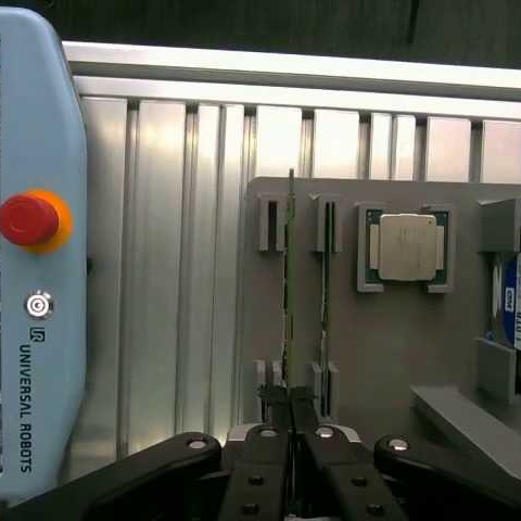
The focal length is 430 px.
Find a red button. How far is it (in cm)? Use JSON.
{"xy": [27, 219], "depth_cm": 23.1}
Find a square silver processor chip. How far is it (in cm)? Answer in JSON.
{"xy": [406, 233], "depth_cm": 27.7}
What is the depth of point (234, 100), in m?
0.292
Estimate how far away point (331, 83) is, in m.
0.297
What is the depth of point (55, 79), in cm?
24.8
